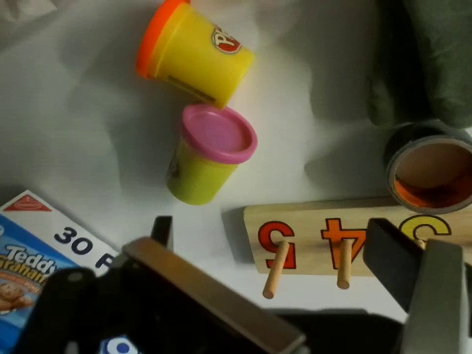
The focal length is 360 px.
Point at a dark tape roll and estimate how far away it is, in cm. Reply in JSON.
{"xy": [435, 159], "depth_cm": 20.5}
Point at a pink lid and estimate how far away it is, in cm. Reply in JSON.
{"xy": [217, 132], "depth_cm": 22.5}
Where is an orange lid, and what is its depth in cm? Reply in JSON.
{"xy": [142, 58], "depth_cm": 19.6}
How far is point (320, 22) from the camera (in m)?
0.202
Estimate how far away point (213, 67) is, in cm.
19.4
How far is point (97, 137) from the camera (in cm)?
29.3
